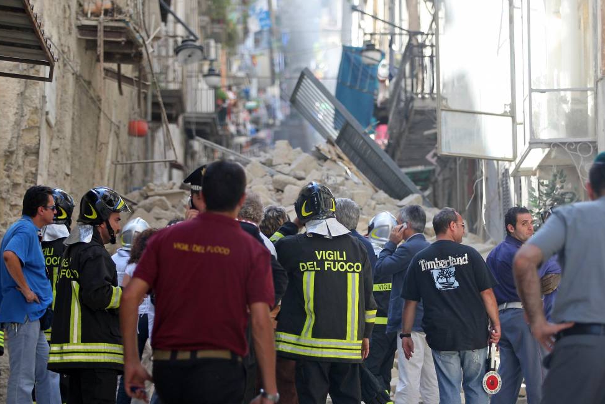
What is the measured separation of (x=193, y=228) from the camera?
10121 millimetres

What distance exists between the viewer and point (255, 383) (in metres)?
14.7

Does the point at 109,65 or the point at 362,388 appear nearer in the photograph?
the point at 362,388

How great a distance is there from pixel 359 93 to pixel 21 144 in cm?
3363

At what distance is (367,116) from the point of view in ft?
196

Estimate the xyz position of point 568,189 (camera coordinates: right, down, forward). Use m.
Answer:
(3.62, -0.17, 29.05)

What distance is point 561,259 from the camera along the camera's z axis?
1022cm

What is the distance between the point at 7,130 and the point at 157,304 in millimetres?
15409

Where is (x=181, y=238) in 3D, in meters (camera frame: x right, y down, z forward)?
(-0.57, 0.17, 10.06)

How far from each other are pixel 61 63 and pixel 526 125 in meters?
6.50

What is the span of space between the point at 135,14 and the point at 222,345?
31235 millimetres

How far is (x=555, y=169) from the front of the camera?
95.2 ft

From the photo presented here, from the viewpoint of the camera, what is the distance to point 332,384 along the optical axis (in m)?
14.5

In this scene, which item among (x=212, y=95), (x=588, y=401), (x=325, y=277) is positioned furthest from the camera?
(x=212, y=95)

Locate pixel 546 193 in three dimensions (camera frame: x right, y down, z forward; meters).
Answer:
(3.15, -0.11, 27.51)

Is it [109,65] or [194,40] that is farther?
[194,40]

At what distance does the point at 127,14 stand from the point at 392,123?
86.0 ft

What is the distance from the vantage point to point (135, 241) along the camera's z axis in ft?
60.2

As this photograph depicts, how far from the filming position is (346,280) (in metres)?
14.4

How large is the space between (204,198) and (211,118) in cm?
5612

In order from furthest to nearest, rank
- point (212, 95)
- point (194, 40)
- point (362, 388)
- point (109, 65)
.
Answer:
point (212, 95)
point (194, 40)
point (109, 65)
point (362, 388)

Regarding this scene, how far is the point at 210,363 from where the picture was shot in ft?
32.0

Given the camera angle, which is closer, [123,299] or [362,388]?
[123,299]
